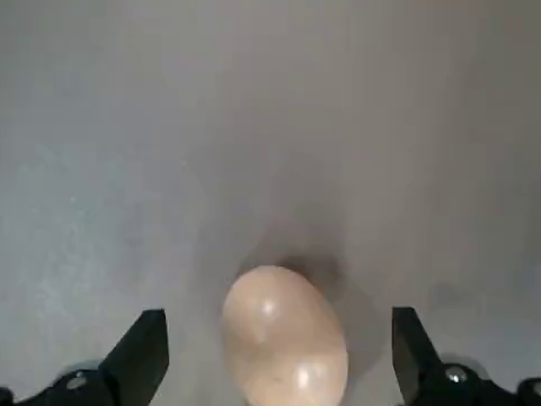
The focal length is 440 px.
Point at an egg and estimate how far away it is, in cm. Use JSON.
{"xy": [283, 345], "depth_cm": 14.3}
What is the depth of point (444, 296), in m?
0.18
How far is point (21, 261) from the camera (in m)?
0.18
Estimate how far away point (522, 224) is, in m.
0.18
